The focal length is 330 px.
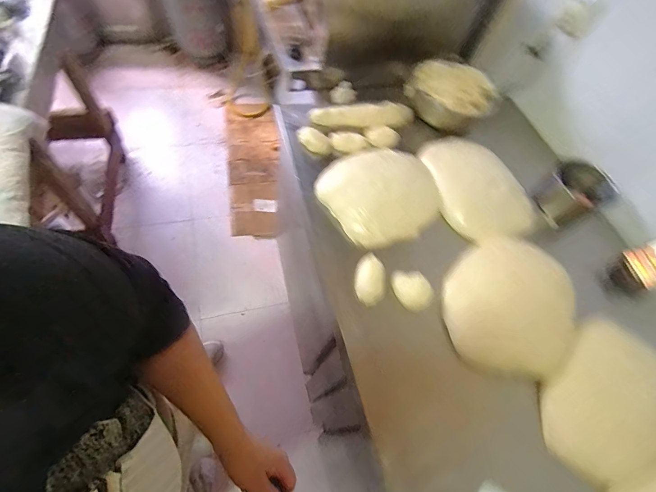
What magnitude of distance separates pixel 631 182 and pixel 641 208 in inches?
3.84

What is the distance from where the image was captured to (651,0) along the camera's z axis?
1.022 metres

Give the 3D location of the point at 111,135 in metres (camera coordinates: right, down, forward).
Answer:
(-1.098, -0.558, 1.667)

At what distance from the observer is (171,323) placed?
33.8cm

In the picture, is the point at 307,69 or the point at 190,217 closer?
the point at 307,69

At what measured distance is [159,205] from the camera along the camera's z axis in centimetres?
165.7

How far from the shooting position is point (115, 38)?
2.189 meters

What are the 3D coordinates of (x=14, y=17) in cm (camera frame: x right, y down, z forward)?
(-101.7, -74.0, 106.8)

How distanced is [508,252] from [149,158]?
1774 millimetres

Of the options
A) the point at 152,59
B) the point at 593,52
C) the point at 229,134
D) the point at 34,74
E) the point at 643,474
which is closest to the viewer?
the point at 643,474

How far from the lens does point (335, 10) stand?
3.379ft

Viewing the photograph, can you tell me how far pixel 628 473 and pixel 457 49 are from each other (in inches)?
49.95

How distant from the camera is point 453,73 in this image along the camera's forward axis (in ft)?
3.146

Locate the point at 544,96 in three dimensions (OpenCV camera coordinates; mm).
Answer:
(734, -508, 1119)

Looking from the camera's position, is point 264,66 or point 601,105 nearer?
point 601,105

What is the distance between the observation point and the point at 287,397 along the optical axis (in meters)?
1.181

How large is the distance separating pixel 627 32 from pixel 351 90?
0.917m

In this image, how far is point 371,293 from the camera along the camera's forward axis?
65.6cm

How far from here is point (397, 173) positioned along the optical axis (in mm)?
798

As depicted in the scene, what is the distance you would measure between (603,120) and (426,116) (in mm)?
671

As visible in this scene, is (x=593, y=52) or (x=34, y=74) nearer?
(x=34, y=74)

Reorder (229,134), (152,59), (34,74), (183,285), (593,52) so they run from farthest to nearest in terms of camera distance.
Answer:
(152,59) → (229,134) → (183,285) → (593,52) → (34,74)

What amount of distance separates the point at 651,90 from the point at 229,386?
1.771m
